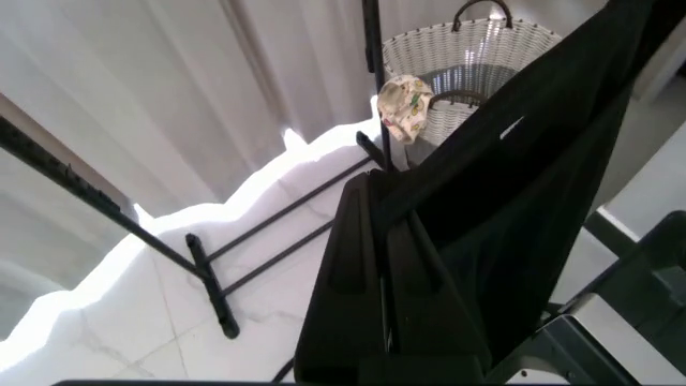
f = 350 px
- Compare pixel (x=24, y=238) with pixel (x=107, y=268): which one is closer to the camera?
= pixel (x=24, y=238)
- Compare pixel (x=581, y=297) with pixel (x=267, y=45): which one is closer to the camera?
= pixel (x=581, y=297)
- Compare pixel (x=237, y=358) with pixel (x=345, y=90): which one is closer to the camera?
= pixel (x=237, y=358)
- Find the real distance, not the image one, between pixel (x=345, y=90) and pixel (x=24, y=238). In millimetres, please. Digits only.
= 1136
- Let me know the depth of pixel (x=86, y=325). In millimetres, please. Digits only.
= 1129
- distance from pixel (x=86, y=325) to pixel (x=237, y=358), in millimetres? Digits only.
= 546
